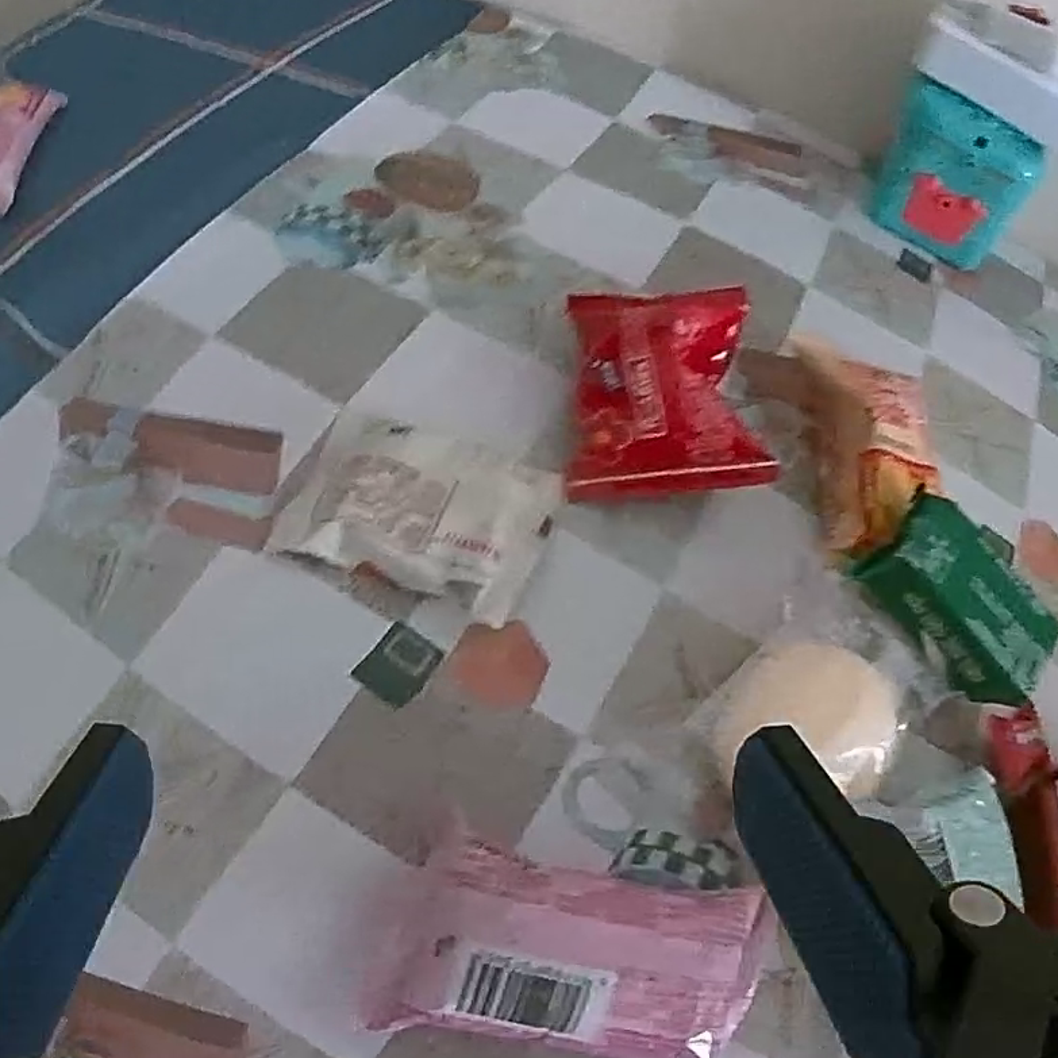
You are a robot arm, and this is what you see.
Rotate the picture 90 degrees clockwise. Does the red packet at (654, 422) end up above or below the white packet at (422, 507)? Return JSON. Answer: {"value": "below"}
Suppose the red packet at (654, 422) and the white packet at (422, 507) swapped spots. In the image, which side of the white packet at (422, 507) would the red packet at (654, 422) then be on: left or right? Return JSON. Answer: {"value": "left"}
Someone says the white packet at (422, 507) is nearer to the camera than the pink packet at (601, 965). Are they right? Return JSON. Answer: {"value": "no"}
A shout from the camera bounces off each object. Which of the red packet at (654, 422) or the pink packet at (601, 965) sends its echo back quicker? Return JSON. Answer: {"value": "the pink packet"}
